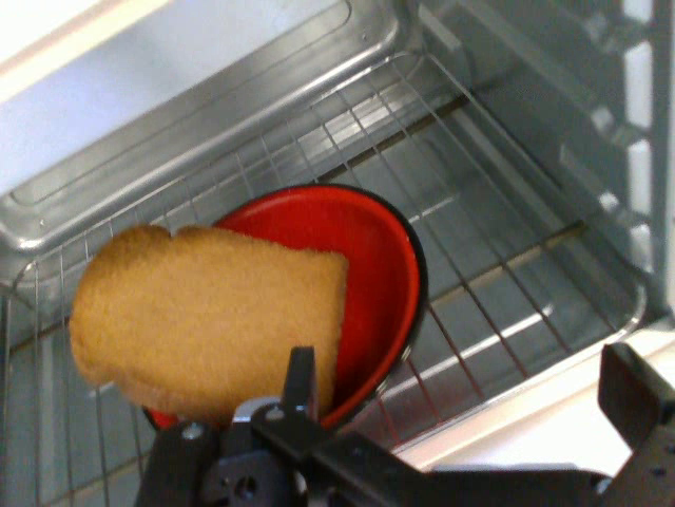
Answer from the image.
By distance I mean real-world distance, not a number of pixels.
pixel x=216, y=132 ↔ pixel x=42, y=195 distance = 15.3 centimetres.
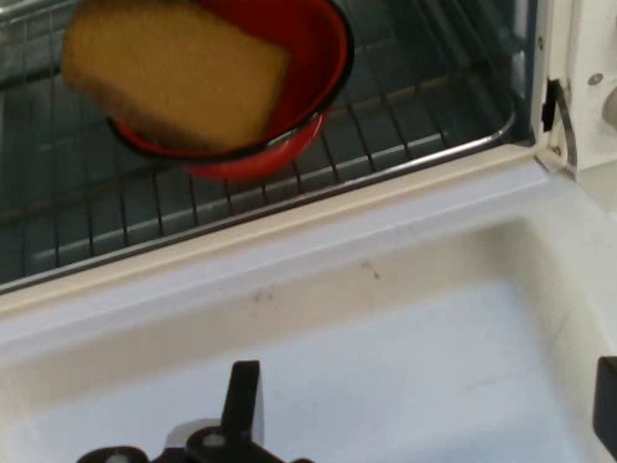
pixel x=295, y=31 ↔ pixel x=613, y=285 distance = 25.1 centimetres.
